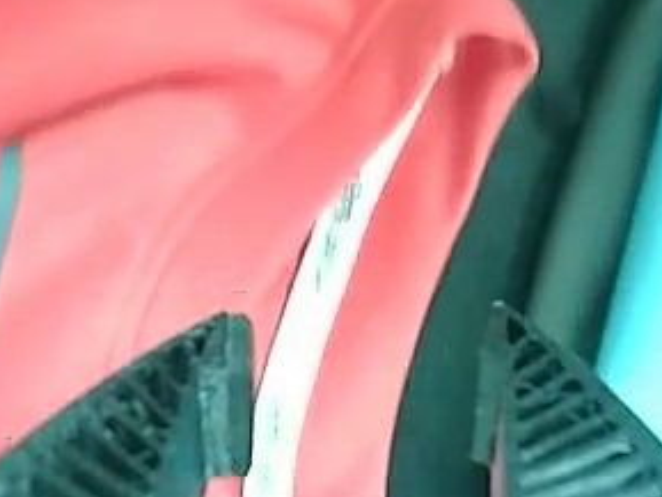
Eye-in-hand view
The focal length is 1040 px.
Prompt: What's the depth to point (658, 143) in cm? Digits only.
Response: 21.2

Prompt: Check the photo: how much farther is point (335, 253) than point (523, 479) in cm? Digits only.
Response: 9.7

Prompt: From the camera, how far is point (452, 360) in cm? Digits only.
Response: 22.5

Prompt: Can you see whether point (415, 399) or point (617, 493) is farther from the camera?
Response: point (415, 399)

Prompt: Checking: how far is point (631, 62) from point (415, 399) in cm? Digits only.
Response: 8.5

Prompt: how about point (631, 62), is it farther than 40 centimetres from the camera
Reply YES or NO.
Response: NO

Prompt: How far is point (523, 479) located from point (617, 493) in cm? Digits only.
Response: 0.8

